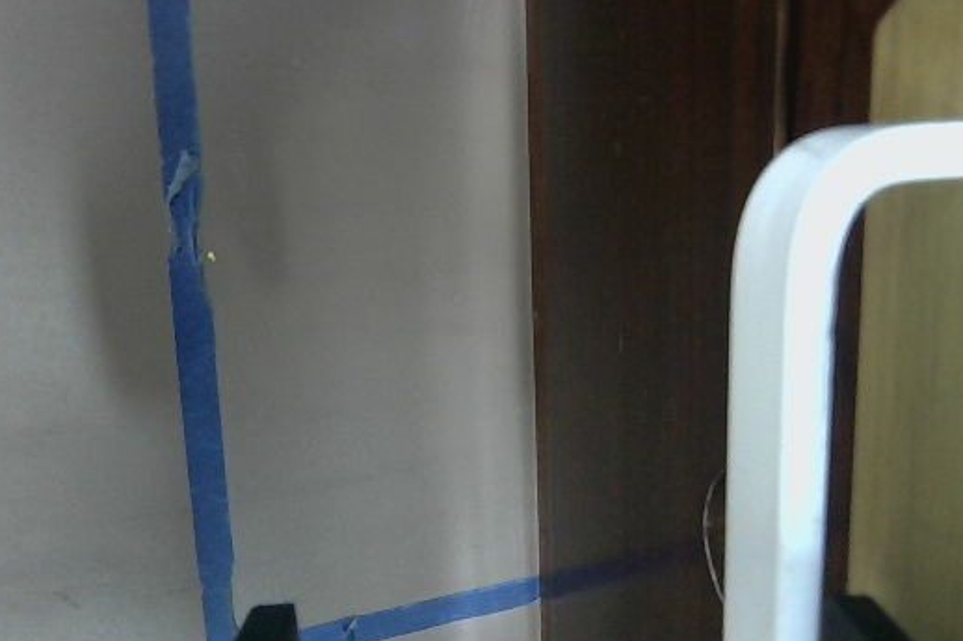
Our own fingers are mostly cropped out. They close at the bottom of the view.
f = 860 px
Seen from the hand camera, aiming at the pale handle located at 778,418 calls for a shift up.
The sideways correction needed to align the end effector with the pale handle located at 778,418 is 1.1 inches to the right.
